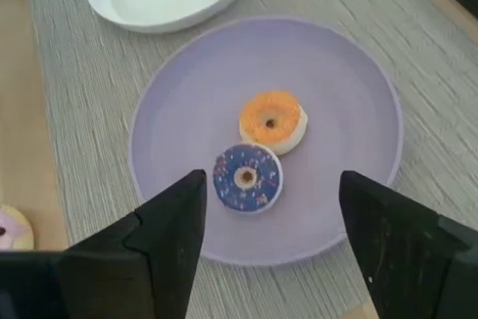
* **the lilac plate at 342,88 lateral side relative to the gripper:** Right
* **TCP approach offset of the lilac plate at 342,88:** 16.1 centimeters
